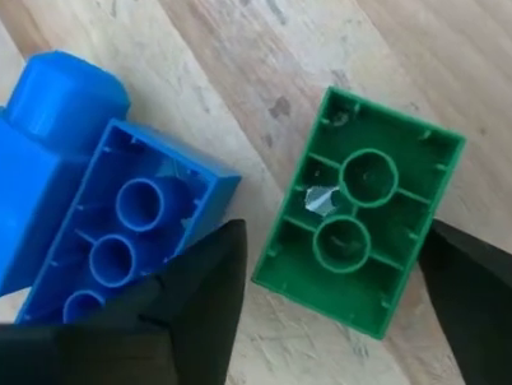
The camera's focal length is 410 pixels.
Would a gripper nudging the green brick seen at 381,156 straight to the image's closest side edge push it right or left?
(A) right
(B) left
A
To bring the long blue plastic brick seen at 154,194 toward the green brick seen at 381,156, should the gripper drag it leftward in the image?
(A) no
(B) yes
A
